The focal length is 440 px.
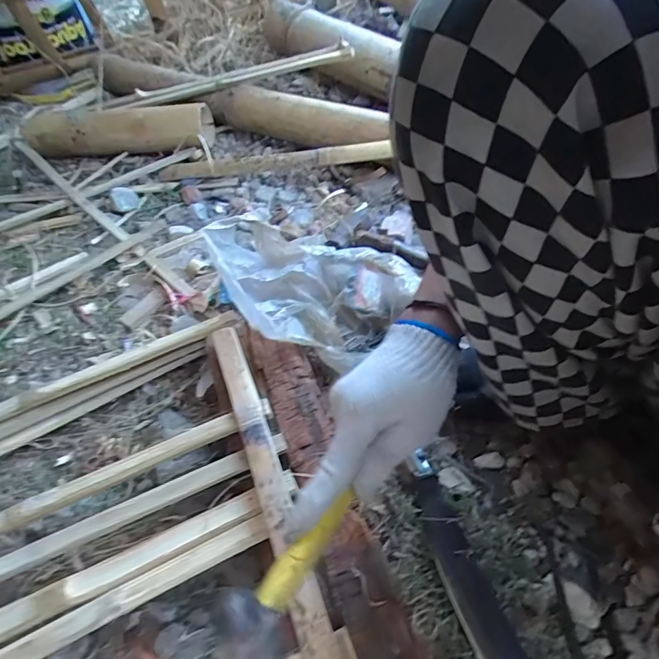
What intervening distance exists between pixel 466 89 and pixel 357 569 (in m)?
0.38

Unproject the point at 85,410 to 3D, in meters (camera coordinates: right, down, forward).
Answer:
(-0.306, 0.101, 0.557)

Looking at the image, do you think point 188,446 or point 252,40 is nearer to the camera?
point 188,446

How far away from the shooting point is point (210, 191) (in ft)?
2.72

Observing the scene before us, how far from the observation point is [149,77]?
93.3 centimetres

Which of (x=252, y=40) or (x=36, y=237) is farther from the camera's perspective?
(x=252, y=40)

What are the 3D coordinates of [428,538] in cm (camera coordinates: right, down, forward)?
(9.9, 20.9, 44.5)

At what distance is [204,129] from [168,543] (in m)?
0.79

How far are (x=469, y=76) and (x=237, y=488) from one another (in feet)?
1.37

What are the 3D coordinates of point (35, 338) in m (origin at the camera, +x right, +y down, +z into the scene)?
(-0.425, 0.014, 0.643)

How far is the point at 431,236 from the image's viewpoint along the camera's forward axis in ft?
0.83

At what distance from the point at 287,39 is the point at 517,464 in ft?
3.40

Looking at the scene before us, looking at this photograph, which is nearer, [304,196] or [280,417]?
[280,417]

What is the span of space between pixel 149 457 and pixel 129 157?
0.66m

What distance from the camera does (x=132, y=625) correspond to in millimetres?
429

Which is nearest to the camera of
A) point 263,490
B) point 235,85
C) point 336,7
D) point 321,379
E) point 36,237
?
point 263,490

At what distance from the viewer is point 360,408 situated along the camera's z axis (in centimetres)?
31.5

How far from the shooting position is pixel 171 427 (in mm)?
541

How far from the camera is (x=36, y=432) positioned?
21.17 inches

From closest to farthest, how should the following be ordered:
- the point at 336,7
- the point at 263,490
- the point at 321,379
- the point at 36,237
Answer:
1. the point at 263,490
2. the point at 321,379
3. the point at 36,237
4. the point at 336,7

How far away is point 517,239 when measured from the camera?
0.23 m

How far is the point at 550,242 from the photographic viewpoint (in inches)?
8.76

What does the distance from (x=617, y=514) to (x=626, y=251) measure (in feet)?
1.21
